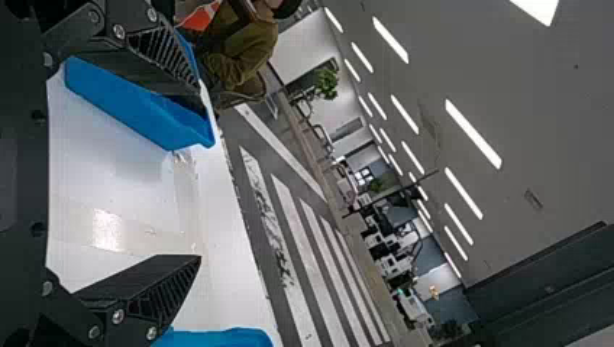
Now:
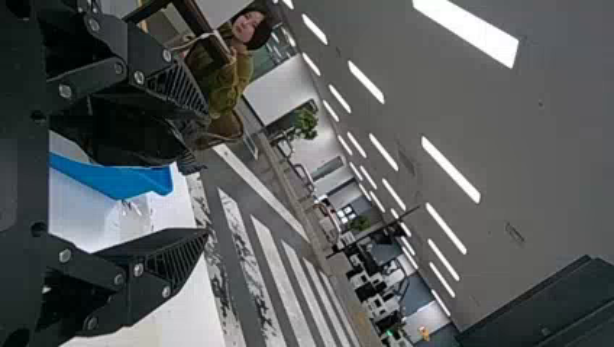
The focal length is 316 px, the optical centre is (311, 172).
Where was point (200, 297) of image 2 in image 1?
[237, 237]
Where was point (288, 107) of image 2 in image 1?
[309, 66]
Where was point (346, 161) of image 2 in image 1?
[366, 122]
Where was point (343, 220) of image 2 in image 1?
[361, 182]
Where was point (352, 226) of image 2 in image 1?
[369, 188]
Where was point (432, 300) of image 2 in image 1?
[444, 262]
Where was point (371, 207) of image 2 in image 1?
[389, 170]
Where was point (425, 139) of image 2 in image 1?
[448, 102]
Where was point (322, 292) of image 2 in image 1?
[337, 249]
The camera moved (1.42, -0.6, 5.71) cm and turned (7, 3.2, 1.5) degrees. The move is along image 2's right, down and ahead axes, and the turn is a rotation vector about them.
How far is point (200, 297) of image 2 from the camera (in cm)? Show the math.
Match in image 1: (237, 237)
Lens distortion: small
With the camera's turn undone = (237, 237) rotated by (-7, -3.2, -1.5) degrees = (218, 282)
Shift in x = 218 − 200 = 18 px
Pixels from centre = 218 − 311 = -93 px
Depth = (focal length × move right − pixels from centre × move ahead) / shift = (316 × 1.42 − (-93) × 5.71) / 18 = (448.72 − (-531.03)) / 18 = 979.75 / 18 = 54.4 cm
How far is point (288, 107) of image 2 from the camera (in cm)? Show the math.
Match in image 1: (309, 66)
Lens distortion: small
With the camera's turn undone = (309, 66) rotated by (-7, -3.2, -1.5) degrees = (289, 108)
Shift in x = 289 − 288 = 1 px, too small to triangulate
Estimated depth ≈ 685.3 cm
